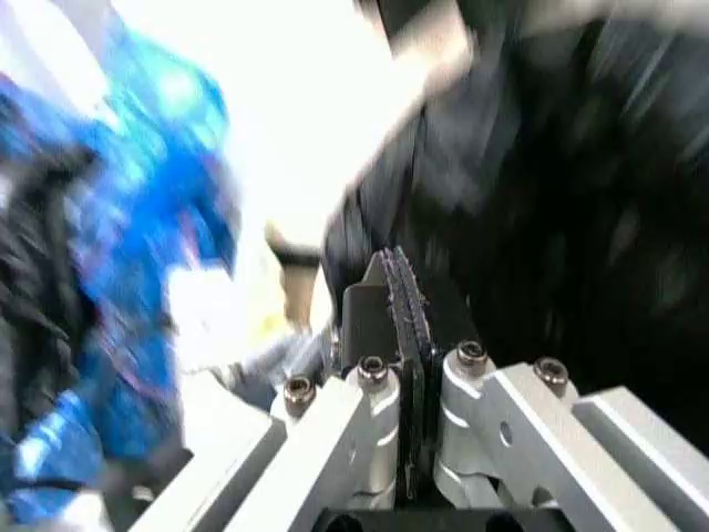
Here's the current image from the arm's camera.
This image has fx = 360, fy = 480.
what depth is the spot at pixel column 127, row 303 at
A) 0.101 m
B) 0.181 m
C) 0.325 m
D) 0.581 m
D)
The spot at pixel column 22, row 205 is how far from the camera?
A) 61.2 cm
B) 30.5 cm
A)
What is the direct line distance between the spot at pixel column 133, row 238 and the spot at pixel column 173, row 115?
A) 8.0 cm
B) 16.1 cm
B)
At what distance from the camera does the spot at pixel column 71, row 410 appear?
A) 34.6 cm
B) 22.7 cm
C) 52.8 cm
C)
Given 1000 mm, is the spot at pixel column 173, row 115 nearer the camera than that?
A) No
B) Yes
B)
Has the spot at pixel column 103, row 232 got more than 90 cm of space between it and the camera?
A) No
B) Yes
A)
